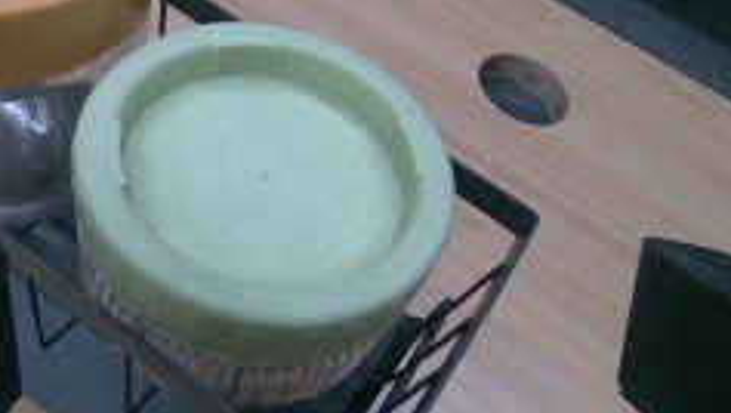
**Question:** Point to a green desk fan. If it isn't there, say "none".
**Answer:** none

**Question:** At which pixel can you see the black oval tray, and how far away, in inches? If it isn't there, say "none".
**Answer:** none

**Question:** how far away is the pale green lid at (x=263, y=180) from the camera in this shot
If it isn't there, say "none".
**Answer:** Roughly 5.6 inches

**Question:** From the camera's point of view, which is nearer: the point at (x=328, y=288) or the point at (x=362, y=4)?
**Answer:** The point at (x=328, y=288)

